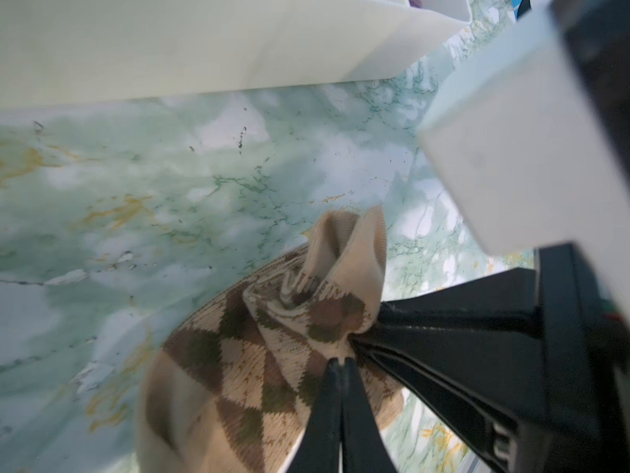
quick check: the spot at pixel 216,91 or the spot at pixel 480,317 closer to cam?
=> spot at pixel 480,317
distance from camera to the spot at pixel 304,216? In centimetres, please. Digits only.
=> 16.2
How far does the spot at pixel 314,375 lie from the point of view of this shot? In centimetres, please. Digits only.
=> 10.0
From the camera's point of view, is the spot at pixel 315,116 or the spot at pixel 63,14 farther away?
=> spot at pixel 315,116
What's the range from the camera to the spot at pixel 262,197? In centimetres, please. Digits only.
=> 14.9
